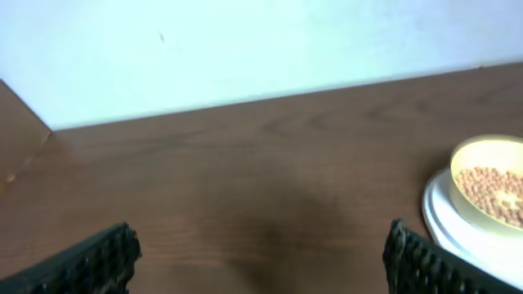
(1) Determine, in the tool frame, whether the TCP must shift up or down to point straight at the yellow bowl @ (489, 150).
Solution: Go down.
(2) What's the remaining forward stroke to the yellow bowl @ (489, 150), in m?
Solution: That'd be 0.209 m.
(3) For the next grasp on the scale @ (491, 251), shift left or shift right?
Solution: Pretty sure it's right.
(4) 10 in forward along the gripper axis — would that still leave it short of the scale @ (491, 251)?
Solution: no
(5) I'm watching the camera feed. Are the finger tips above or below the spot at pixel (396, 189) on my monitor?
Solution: In the picture, the finger tips are below the spot at pixel (396, 189).
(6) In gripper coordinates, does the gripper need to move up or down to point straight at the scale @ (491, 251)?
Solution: It's down.
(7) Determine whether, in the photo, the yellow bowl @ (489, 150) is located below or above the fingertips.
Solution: The yellow bowl @ (489, 150) appears above the fingertips in the photo.
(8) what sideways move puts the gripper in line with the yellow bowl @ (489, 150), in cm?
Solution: 26.8 cm right, roughly.
